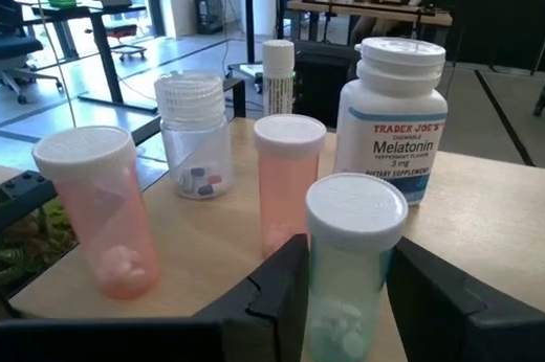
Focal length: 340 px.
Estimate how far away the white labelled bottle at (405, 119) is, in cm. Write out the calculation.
Real span ≈ 5.1 cm
Edge pixels: (340, 102), (441, 129)
Span in the image = sqrt((441 - 340)^2 + (129 - 102)^2) = 105 px
Distance from the camera = focal length * real span / span in the image = 340 * 5.1 / 105 = 16.5 cm
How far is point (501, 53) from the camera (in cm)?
376.9
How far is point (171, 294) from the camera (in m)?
0.133
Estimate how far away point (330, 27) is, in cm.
319.6
